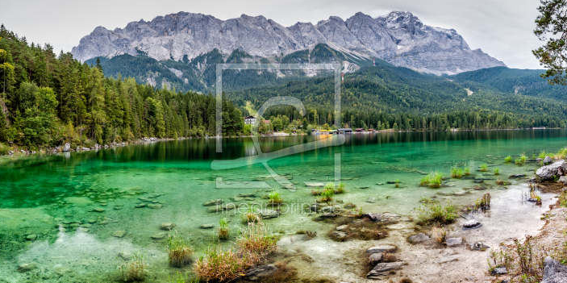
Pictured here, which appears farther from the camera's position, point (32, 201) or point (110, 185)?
point (110, 185)

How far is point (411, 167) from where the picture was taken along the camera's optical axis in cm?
3263

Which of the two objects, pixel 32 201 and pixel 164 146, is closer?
pixel 32 201

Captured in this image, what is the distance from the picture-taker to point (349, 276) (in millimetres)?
8274

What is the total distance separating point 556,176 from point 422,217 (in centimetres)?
1379

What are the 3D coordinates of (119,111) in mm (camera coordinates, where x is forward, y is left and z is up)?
(74264, 40531, 7382)

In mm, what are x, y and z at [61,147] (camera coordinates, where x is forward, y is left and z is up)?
(55441, 41103, -1046)

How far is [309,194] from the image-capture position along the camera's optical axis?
19891mm

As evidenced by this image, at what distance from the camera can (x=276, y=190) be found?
20.1m

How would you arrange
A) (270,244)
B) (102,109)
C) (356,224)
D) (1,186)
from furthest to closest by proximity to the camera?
1. (102,109)
2. (1,186)
3. (356,224)
4. (270,244)

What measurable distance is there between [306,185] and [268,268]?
1428cm

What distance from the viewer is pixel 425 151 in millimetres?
51817

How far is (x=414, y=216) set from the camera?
45.7 feet

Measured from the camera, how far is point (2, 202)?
17398 mm

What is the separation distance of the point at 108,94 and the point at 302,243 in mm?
75557

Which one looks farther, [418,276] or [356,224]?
[356,224]

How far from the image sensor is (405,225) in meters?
12.7

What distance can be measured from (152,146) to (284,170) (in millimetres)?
51371

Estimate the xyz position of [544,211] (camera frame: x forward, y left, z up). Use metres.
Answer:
(13.17, -11.16, -3.00)

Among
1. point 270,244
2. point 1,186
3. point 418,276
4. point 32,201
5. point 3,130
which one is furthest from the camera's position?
point 3,130

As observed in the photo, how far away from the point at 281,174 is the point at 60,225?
18832 mm

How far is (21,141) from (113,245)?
5188 centimetres

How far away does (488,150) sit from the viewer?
51.5 m
